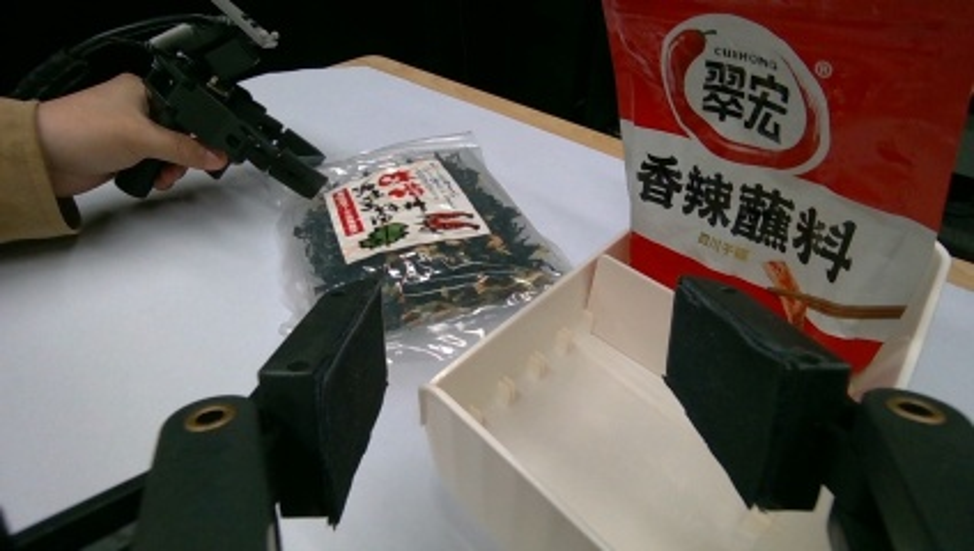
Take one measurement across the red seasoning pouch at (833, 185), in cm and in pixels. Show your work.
Actual size ≈ 13.6 cm
Endpoints: (630, 185), (947, 185)
Size in the image = 947 − 630 = 317 px
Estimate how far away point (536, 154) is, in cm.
48.8
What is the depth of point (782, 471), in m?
0.072
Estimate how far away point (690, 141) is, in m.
0.237
